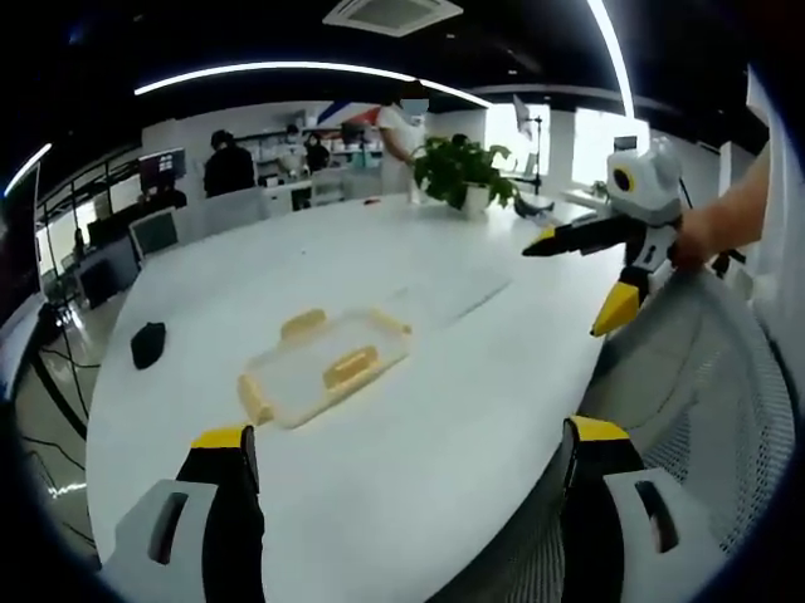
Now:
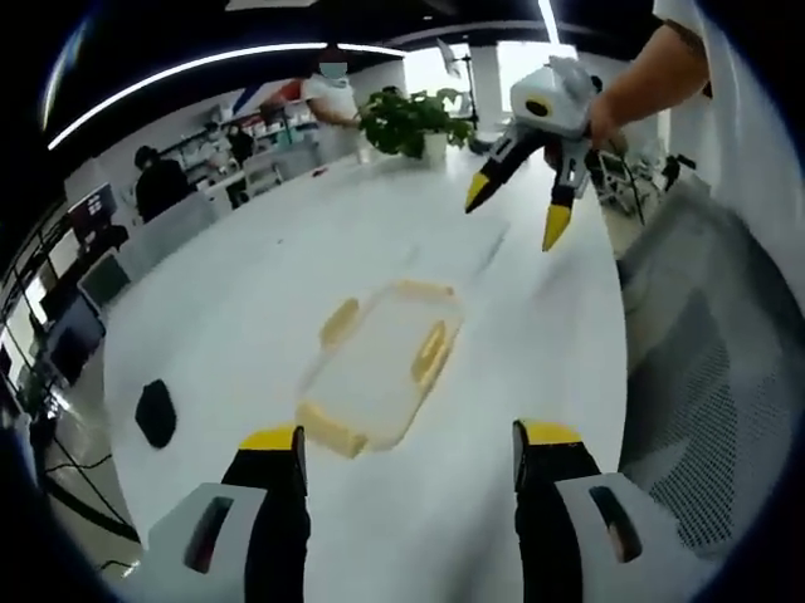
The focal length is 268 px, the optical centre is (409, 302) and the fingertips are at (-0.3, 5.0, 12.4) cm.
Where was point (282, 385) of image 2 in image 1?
[243, 358]
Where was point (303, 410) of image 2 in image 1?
[243, 378]
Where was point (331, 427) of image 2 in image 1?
[252, 396]
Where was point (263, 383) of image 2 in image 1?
[232, 353]
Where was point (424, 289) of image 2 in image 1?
[386, 322]
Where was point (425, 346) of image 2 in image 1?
[344, 361]
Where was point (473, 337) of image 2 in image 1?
[405, 372]
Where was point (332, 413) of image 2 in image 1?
[263, 390]
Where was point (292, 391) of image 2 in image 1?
[245, 364]
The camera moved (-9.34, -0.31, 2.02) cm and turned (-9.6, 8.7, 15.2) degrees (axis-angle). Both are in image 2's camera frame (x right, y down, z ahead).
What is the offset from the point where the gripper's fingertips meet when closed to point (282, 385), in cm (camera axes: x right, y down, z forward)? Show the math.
Match in image 1: (243, 358)
Lens distortion: too large to triangulate
Depth: about 23.4 cm
Right of the camera: about -12.6 cm
Down from the camera: about 8.1 cm
From the fingertips = (right, down, depth) - fingertips = (-12.6, 8.1, 23.4) - (-0.3, 5.0, 12.4) = (-12.3, 3.1, 11.0) cm
Between the fingers? no
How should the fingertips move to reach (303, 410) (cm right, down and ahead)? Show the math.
Match in image 1: (243, 378)
Lens distortion: too large to triangulate
Depth: about 19.8 cm
Right of the camera: about -8.8 cm
Down from the camera: about 9.0 cm
From the fingertips = (right, down, depth) - fingertips = (-8.8, 9.0, 19.8) - (-0.3, 5.0, 12.4) = (-8.5, 4.0, 7.4) cm
Between the fingers? no
